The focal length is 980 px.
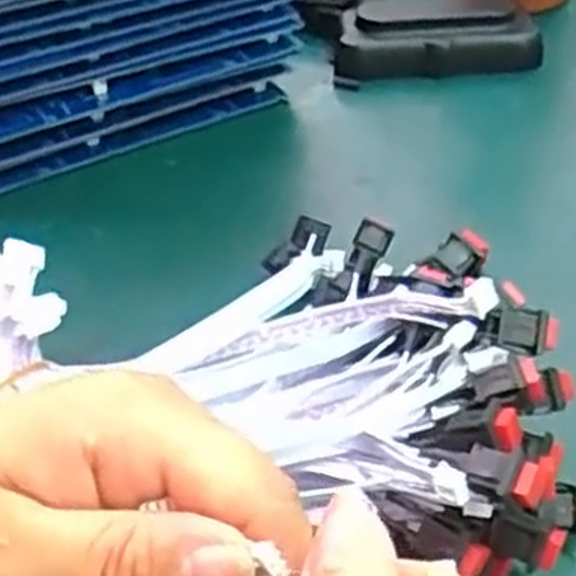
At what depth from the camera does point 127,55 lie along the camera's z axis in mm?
459

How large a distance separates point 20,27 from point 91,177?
74 mm

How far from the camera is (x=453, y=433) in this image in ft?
0.902

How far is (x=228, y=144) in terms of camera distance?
0.484m

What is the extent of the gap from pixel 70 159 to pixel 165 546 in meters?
0.302

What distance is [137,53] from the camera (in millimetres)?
461

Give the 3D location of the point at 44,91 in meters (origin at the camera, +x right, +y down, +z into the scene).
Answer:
(-0.110, -0.089, 0.447)

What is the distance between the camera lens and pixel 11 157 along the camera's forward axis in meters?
0.454

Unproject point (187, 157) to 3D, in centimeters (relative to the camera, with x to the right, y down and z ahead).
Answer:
(-4.9, -6.4, 47.8)

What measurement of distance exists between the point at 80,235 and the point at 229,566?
0.252 metres

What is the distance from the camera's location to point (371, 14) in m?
0.525

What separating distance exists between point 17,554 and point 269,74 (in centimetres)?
34.5

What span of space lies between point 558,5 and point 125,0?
0.851 ft

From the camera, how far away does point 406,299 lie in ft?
0.974

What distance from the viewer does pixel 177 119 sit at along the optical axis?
0.481 metres

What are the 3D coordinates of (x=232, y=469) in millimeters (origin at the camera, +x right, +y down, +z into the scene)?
(-12, 38, 208)

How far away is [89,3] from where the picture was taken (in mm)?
443

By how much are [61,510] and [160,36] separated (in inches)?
11.97
